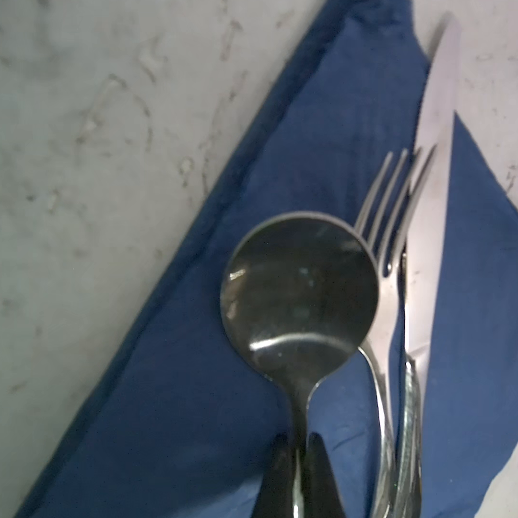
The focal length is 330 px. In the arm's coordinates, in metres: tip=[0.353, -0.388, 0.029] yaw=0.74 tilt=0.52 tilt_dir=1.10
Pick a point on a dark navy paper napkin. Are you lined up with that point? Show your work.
Dark navy paper napkin: at (147, 484)
Going straight down, the gripper lands at: (284, 435)
Offset right in the image ~ -0.038 m
Offset up in the image ~ 0.005 m, ignoring height (the point only appears below the landing spot because of the viewpoint)
Image right, in the arm's axes = (cos(yaw), sin(yaw)) = (cos(0.74), sin(0.74)) = (0.738, 0.674)
Image up, in the arm's axes = (-sin(yaw), cos(yaw)) = (-0.674, 0.738)
Move = offset right * image right + offset up * image up = -0.038 * (0.738, 0.674) + 0.005 * (-0.674, 0.738) = (-0.031, -0.022) m
Goal = tip + move = (0.353, -0.388) + (-0.031, -0.022) = (0.322, -0.410) m
Distance to move = sqrt((-0.031)**2 + (-0.022)**2) = 0.038 m
Lined up (within 0.02 m)? 0.038 >= 0.02, so no
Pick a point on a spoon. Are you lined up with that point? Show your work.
Spoon: at (300, 282)
Going straight down, the gripper lands at: (284, 435)
Offset right in the image ~ -0.002 m
Offset up in the image ~ 0.052 m
Image right, in the arm's axes = (cos(yaw), sin(yaw)) = (cos(0.74), sin(0.74)) = (0.738, 0.674)
Image up, in the arm's axes = (-sin(yaw), cos(yaw)) = (-0.674, 0.738)
Move = offset right * image right + offset up * image up = -0.002 * (0.738, 0.674) + 0.052 * (-0.674, 0.738) = (-0.037, 0.037) m
Goal = tip + move = (0.353, -0.388) + (-0.037, 0.037) = (0.316, -0.351) m
Distance to move = sqrt((-0.037)**2 + 0.037**2) = 0.052 m
Lined up (within 0.02 m)? 0.052 >= 0.02, so no
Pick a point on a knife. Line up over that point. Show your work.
Knife: at (438, 102)
Going straight down, the gripper lands at: (284, 435)
Offset right in the image ~ 0.045 m
Offset up in the image ~ 0.091 m
Image right, in the arm's axes = (cos(yaw), sin(yaw)) = (cos(0.74), sin(0.74)) = (0.738, 0.674)
Image up, in the arm's axes = (-sin(yaw), cos(yaw)) = (-0.674, 0.738)
Move = offset right * image right + offset up * image up = 0.045 * (0.738, 0.674) + 0.091 * (-0.674, 0.738) = (-0.028, 0.097) m
Goal = tip + move = (0.353, -0.388) + (-0.028, 0.097) = (0.325, -0.291) m
Distance to move = sqrt((-0.028)**2 + 0.097**2) = 0.101 m
Already lined up (within 0.02 m)? 0.101 >= 0.02, so no
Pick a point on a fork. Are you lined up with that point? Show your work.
Fork: at (383, 241)
Going straight down, the gripper lands at: (284, 435)
Offset right in the image ~ 0.029 m
Offset up in the image ~ 0.056 m
Image right, in the arm's axes = (cos(yaw), sin(yaw)) = (cos(0.74), sin(0.74)) = (0.738, 0.674)
Image up, in the arm's axes = (-sin(yaw), cos(yaw)) = (-0.674, 0.738)
Move = offset right * image right + offset up * image up = 0.029 * (0.738, 0.674) + 0.056 * (-0.674, 0.738) = (-0.016, 0.061) m
Goal = tip + move = (0.353, -0.388) + (-0.016, 0.061) = (0.337, -0.327) m
Distance to move = sqrt((-0.016)**2 + 0.061**2) = 0.063 m
Lined up (within 0.02 m)? 0.063 >= 0.02, so no
